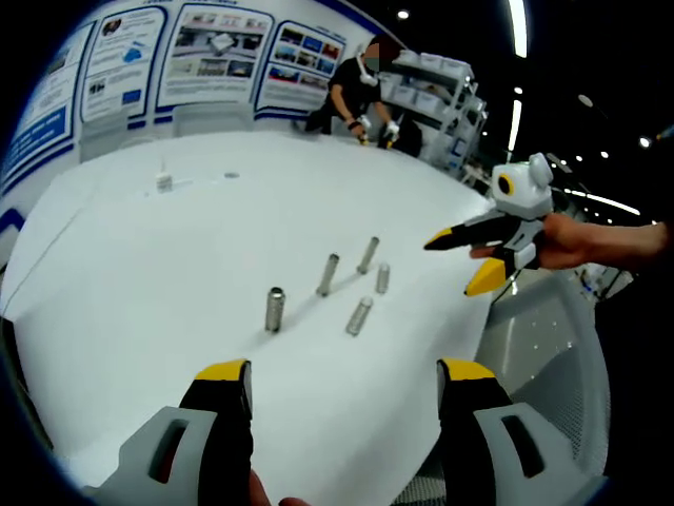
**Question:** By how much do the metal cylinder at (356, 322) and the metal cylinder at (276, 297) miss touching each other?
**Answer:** 7 centimetres

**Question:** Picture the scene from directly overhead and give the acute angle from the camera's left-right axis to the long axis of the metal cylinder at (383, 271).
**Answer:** 85 deg

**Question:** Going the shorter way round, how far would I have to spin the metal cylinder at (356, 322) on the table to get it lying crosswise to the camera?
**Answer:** 66 deg

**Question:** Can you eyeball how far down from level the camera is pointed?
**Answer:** 36 deg

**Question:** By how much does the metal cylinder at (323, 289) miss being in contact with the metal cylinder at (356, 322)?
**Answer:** 4 centimetres

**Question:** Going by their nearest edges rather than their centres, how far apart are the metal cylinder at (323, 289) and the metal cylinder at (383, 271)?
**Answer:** 7 centimetres

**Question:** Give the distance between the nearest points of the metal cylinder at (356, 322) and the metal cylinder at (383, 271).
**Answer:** 3 centimetres

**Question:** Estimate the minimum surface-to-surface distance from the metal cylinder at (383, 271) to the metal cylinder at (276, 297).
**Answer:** 14 centimetres

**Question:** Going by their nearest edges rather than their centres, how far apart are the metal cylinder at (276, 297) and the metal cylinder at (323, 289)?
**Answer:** 7 centimetres

